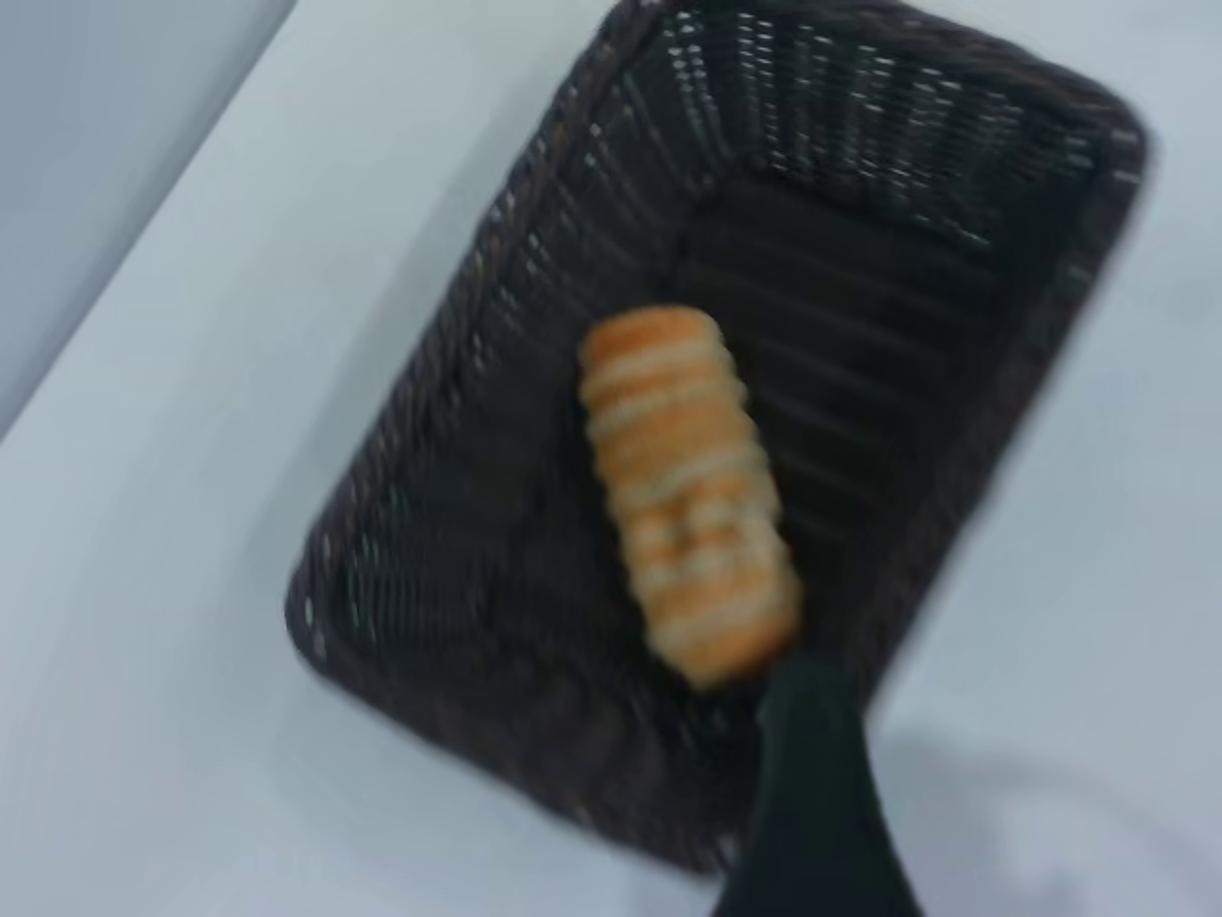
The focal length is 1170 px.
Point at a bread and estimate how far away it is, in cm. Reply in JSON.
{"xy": [688, 497], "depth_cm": 45.1}
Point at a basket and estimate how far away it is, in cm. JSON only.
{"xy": [476, 537], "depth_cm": 49.0}
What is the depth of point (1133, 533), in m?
0.480
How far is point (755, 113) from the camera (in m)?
0.516
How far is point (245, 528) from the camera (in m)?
0.523
